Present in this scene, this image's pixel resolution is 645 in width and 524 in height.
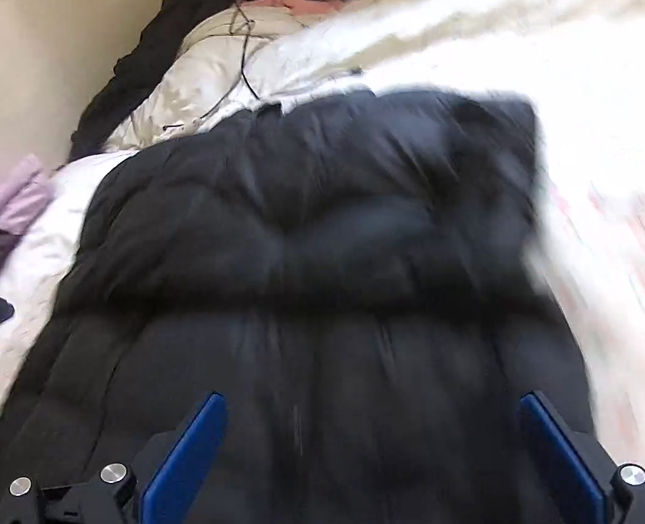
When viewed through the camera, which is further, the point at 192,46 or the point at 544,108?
the point at 192,46

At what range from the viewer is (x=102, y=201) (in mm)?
336

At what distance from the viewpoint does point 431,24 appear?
0.494m

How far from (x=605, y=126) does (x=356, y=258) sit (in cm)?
25.2

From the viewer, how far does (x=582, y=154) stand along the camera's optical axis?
23.5 cm

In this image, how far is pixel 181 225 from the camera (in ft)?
0.801

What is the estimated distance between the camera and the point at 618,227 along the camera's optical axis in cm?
18.5

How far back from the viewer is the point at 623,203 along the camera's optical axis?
19.3 centimetres

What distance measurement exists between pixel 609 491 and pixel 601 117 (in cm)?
32.1

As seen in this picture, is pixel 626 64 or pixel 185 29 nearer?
pixel 626 64

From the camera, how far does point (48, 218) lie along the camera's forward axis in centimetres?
54.4

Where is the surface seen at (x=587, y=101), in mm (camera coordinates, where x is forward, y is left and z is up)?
(266, -239, 158)

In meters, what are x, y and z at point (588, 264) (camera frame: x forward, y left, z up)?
(0.181, -0.154, 0.001)

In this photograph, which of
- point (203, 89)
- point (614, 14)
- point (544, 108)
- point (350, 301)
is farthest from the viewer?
point (203, 89)

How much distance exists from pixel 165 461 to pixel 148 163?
31.3 centimetres

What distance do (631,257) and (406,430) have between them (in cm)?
16.7

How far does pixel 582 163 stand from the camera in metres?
0.230

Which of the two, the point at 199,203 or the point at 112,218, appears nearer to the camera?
the point at 199,203

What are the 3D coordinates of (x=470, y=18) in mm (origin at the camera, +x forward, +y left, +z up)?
(464, -212, 383)

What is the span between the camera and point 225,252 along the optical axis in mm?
223

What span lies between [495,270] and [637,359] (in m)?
0.091

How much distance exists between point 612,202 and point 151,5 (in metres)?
1.389

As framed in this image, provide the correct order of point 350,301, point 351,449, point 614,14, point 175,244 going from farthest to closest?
point 614,14 → point 175,244 → point 350,301 → point 351,449
